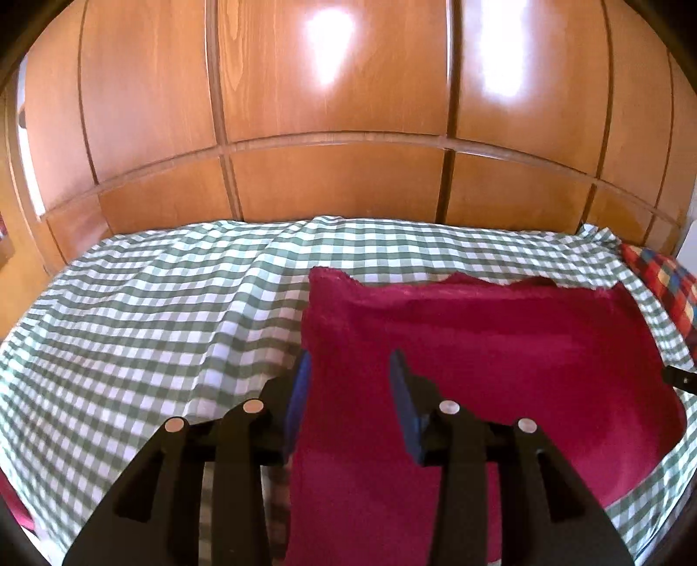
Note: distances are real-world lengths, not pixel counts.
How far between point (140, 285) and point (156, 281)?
0.101 feet

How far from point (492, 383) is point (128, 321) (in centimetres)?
41.1

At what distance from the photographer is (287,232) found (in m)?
0.38

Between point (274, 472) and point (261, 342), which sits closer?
point (274, 472)

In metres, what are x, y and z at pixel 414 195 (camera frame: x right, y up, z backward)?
(0.117, 0.171, -0.444)

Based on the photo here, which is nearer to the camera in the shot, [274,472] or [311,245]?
[274,472]

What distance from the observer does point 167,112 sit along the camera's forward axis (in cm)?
31.8

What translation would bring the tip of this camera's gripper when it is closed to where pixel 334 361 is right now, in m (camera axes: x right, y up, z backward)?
(-0.009, -0.014, -0.053)

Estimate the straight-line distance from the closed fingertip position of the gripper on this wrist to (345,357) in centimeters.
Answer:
5.6

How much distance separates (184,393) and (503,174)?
1.874 feet

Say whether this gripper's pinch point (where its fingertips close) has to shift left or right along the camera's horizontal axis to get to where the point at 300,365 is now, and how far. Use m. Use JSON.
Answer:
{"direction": "left", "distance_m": 0.019}

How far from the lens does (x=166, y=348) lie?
23.9cm

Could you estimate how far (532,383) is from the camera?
165mm

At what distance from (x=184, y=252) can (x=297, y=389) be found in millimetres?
378

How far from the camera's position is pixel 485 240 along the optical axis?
0.37 metres

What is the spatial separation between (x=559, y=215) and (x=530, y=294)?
0.39 metres

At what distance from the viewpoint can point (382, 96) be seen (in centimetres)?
33.3

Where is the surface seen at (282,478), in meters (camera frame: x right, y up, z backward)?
(-0.044, -0.127, -0.146)

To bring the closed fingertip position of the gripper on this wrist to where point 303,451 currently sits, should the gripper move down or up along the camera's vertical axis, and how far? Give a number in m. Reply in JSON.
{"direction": "down", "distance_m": 0.061}

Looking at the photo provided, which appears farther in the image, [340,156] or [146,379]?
[340,156]

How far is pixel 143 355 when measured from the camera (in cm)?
22.9

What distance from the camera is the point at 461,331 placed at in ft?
0.66

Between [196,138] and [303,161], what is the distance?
0.678 ft

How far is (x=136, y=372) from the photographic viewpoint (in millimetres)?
211

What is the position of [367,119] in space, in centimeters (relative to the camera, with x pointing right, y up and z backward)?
(3.1, 27.2, -35.9)

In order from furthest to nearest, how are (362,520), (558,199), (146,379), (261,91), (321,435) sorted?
(558,199) → (261,91) → (146,379) → (321,435) → (362,520)

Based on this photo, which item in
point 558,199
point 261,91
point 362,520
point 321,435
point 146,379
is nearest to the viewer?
point 362,520
